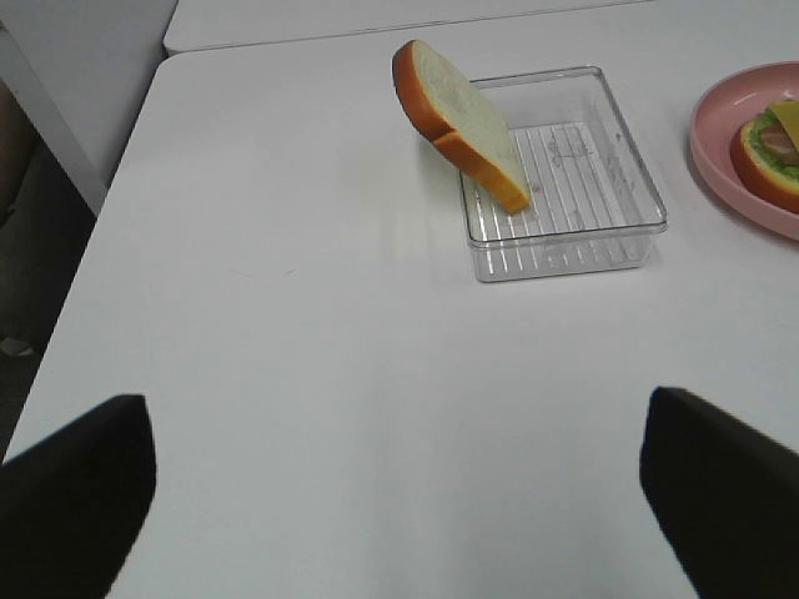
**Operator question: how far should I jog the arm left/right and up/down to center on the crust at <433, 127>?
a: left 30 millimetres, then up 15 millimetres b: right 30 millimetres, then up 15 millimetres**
b

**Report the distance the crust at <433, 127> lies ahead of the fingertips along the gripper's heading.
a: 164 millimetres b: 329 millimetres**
b

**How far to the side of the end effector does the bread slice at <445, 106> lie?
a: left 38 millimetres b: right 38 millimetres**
b

